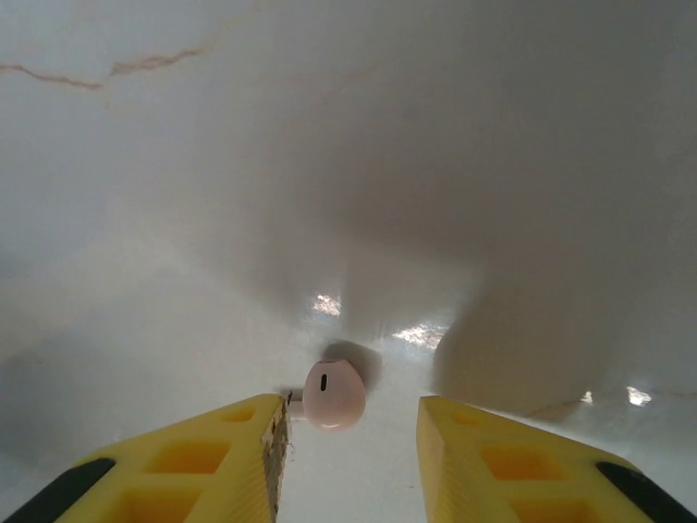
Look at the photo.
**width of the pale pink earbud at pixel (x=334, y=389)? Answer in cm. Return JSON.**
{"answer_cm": 1.5}

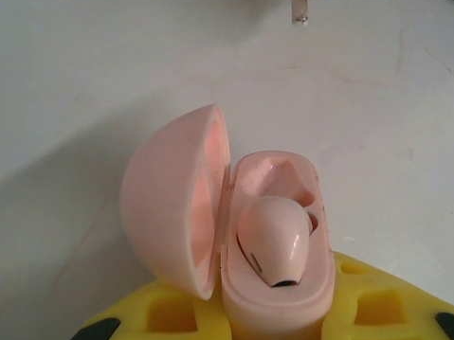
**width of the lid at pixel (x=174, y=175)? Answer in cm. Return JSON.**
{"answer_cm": 2.0}

